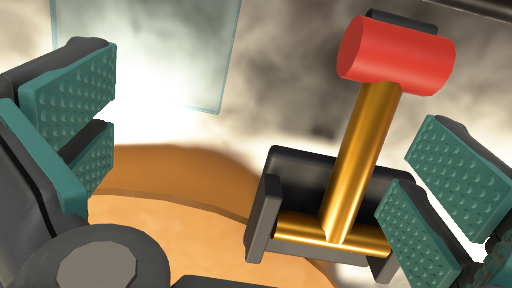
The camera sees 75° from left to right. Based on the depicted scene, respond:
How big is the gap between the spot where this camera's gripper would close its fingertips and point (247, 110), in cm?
25.8

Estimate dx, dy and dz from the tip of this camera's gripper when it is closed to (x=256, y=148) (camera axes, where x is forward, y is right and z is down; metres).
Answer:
(0.280, -0.002, 0.007)

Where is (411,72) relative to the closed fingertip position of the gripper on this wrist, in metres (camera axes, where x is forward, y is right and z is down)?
(0.106, 0.107, -0.049)

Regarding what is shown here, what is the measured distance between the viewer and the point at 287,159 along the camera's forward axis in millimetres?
288

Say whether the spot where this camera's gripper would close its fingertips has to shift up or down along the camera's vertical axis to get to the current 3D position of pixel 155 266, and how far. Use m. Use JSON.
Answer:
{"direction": "down", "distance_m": 0.016}

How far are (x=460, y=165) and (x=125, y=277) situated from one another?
10.2 cm

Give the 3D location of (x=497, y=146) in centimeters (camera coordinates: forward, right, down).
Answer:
(41.0, 29.8, 0.3)

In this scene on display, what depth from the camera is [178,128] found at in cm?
39.5

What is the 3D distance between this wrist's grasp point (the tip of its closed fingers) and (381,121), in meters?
0.156

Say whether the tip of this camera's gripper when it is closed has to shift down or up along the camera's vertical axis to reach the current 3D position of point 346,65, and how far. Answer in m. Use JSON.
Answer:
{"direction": "up", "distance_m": 0.057}

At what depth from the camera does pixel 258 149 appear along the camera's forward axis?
410 millimetres

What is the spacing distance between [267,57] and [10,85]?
11.90 inches

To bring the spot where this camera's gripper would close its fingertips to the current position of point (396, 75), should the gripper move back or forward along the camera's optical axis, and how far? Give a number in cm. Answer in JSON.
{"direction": "forward", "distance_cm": 10.8}

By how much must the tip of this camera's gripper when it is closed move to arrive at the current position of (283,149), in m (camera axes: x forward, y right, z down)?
(0.164, 0.021, 0.006)

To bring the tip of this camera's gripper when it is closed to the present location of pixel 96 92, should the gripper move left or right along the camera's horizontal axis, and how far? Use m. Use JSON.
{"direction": "left", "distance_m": 0.051}

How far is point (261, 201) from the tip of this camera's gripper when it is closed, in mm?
156

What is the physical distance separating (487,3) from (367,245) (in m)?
0.238

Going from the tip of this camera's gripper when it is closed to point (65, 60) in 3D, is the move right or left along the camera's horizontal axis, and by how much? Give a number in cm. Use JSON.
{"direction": "left", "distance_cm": 5.3}

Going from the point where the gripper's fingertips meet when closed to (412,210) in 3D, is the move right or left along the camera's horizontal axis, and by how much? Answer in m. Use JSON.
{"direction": "right", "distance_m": 0.054}

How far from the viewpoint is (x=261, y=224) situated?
279 millimetres
